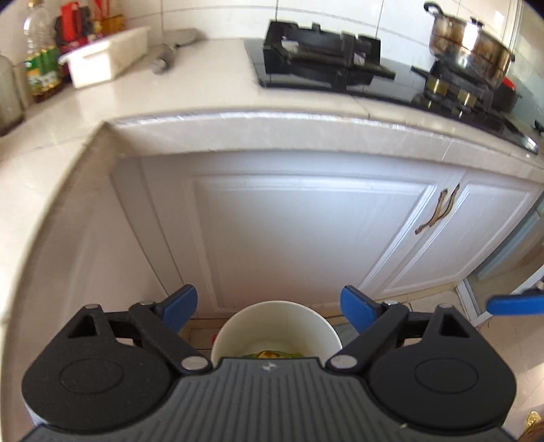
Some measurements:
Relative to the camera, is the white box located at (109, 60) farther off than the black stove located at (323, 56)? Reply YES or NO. NO
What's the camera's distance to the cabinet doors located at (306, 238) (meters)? Roughly 0.503 meters from the viewpoint.
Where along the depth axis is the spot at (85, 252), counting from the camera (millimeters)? Maybe 263 millimeters.
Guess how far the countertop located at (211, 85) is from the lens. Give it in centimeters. I'd say 27.9 centimeters.
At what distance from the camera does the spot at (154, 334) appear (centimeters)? 7.3 centimeters.
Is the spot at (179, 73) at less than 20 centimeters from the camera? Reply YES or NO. NO
